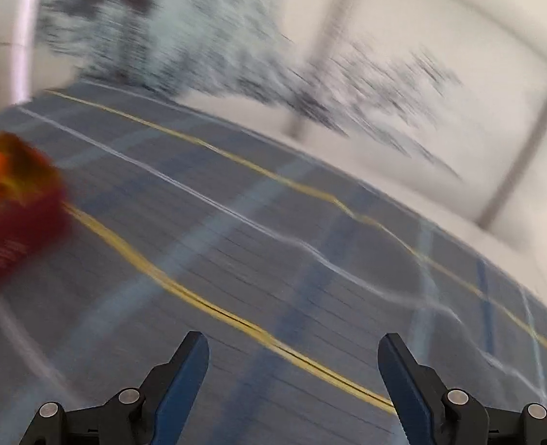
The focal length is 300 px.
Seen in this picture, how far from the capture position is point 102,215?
0.24 meters

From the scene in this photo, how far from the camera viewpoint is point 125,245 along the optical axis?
218mm

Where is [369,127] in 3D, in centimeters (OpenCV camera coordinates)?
(20.1, -20.9, 59.8)

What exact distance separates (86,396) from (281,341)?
12.9 cm

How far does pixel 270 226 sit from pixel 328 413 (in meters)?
0.18

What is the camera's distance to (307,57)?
22.39 inches

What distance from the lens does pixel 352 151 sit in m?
0.63

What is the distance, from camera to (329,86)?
0.59 meters

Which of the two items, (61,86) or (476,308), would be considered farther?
(61,86)

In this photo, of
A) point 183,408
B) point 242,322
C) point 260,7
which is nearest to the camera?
point 183,408

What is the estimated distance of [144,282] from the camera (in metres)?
0.20

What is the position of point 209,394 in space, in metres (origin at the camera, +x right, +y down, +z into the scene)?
(-0.037, 0.094, 0.143)

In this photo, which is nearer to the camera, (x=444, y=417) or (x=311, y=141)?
(x=444, y=417)

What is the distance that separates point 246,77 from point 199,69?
119mm

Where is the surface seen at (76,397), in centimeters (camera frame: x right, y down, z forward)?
(-11.0, 8.9, 11.5)

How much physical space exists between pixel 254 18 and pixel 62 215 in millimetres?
570

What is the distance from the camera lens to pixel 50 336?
0.14 meters

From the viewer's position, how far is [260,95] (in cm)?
63.3

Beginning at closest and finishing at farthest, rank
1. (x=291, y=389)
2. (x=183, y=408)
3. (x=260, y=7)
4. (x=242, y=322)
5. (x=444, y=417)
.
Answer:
(x=444, y=417) < (x=183, y=408) < (x=291, y=389) < (x=242, y=322) < (x=260, y=7)

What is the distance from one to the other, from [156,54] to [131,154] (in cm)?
45.3

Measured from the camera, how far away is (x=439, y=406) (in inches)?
2.28

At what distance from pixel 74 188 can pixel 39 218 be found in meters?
0.09

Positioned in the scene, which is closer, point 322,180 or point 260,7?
point 322,180
